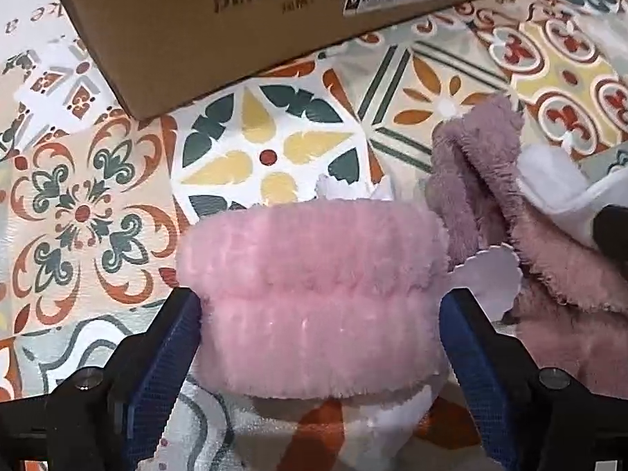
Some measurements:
What's the grasp width for the fluffy pink roll at <319, 297> in inches? Answer: 2.5 inches
Which sits in front relative to the camera, the pink fluffy cloth at <608, 354> or the fluffy pink roll at <319, 297>? Answer: the fluffy pink roll
